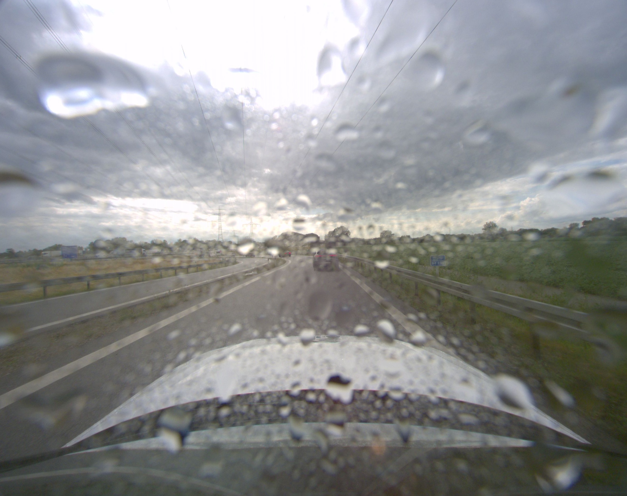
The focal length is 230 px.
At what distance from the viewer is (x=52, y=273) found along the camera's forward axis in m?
31.0

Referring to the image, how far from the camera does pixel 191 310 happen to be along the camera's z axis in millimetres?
5905

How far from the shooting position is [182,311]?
5.81m

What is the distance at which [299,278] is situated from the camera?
39.7 feet

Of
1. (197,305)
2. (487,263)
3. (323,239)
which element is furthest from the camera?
(487,263)

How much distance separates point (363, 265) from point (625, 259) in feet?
118

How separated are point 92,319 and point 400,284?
9170 mm

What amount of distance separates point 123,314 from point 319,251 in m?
10.9

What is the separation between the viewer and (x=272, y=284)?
10207 millimetres

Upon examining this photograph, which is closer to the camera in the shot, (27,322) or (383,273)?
(27,322)

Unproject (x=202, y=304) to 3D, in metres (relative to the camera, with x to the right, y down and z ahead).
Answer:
(-3.22, 1.60, 6.54)

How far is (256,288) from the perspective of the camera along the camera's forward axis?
9072 mm

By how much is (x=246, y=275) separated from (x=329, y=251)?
5.72m

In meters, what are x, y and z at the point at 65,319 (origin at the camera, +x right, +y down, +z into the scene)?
(-6.33, 1.80, 5.88)

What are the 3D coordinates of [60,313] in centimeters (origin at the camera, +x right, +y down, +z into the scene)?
(-661, 170, 603)

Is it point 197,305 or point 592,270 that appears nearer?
point 197,305

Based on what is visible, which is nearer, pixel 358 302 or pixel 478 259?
pixel 358 302

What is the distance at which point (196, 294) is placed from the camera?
857 centimetres

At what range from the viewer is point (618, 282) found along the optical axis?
14386 millimetres

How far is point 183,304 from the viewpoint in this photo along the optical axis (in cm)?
665

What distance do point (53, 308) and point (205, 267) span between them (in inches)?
782

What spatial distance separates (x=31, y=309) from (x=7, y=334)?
397 cm

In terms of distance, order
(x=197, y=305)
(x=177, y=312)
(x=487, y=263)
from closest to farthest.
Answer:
(x=177, y=312), (x=197, y=305), (x=487, y=263)
